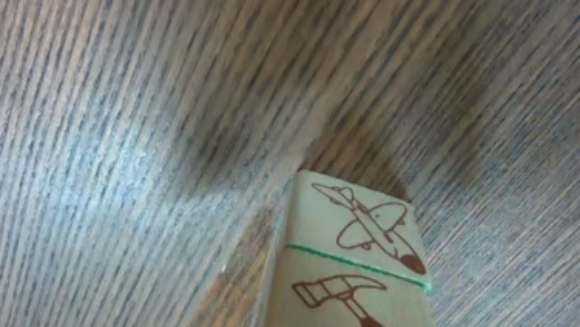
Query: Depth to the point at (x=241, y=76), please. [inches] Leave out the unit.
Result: 4.3
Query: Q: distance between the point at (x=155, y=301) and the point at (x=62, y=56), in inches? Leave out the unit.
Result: 2.8
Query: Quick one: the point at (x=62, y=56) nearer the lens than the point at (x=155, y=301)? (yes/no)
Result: yes
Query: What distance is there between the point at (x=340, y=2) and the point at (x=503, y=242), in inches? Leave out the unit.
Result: 2.8
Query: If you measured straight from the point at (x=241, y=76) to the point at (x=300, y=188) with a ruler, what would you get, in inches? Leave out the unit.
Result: 1.1
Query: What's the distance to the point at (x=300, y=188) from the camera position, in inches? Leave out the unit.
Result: 4.3
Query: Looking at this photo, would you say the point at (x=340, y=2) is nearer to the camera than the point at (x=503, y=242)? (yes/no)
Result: yes
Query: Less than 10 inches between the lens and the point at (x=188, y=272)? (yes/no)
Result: yes
